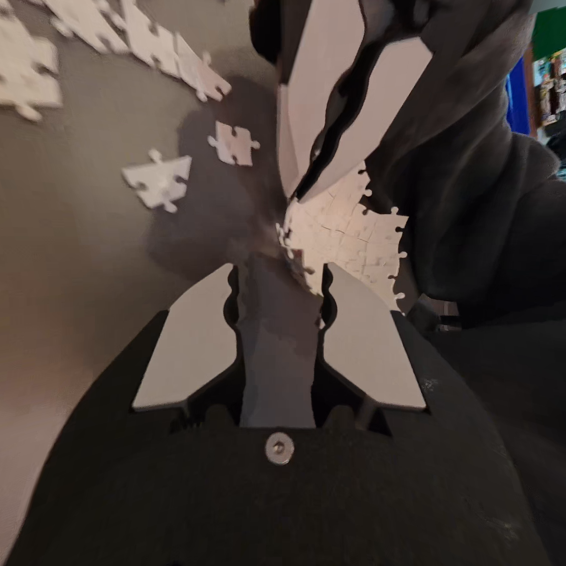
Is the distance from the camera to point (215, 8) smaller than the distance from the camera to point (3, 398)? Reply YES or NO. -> NO
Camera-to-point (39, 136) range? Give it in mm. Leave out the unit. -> 114
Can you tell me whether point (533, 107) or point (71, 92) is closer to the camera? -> point (71, 92)
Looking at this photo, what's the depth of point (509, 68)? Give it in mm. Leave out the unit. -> 172
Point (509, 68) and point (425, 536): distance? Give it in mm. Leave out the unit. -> 277
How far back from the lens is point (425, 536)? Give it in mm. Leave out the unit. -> 38
